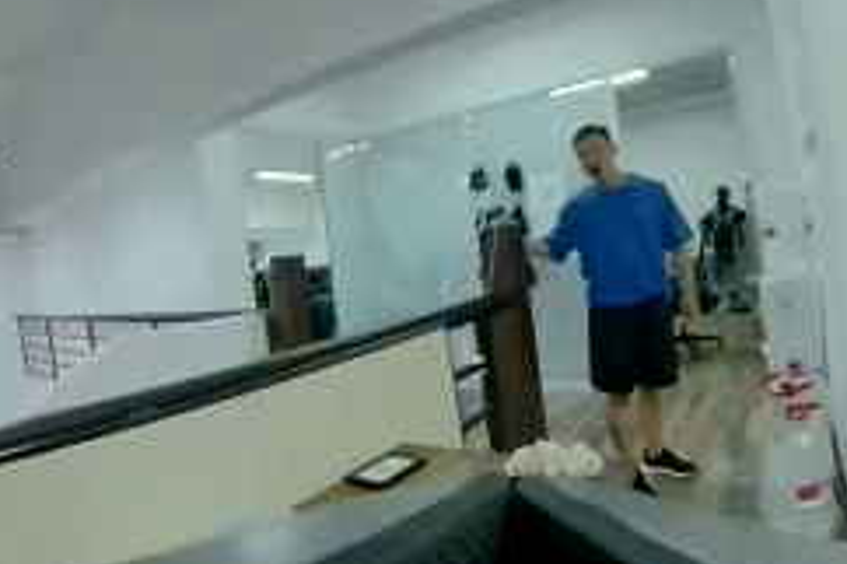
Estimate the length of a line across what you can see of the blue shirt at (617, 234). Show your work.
Real size ≈ 57.1 cm
Edges: (604, 190), (638, 304)
Apparent size = sqrt((638 - 604)^2 + (304 - 190)^2) = 119 px
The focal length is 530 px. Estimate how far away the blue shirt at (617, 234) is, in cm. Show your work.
Distance from the camera = focal length * real size / apparent size = 530 * 57.1 / 119 = 254.3 cm
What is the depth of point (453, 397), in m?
1.50
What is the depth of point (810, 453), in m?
1.60
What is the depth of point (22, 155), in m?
4.21
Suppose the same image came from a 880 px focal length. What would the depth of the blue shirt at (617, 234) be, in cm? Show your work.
Distance from the camera = focal length * real size / apparent size = 880 * 57.1 / 119 = 422.3 cm
